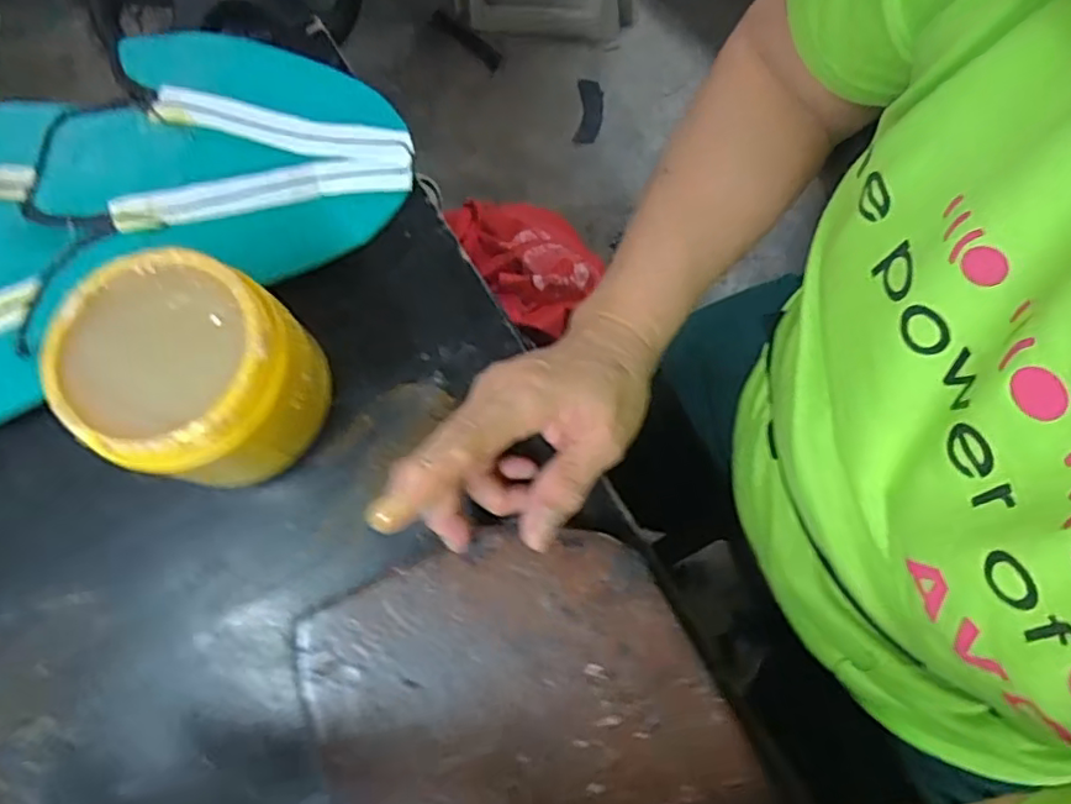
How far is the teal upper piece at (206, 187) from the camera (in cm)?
40.6
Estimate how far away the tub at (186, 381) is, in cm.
32.6
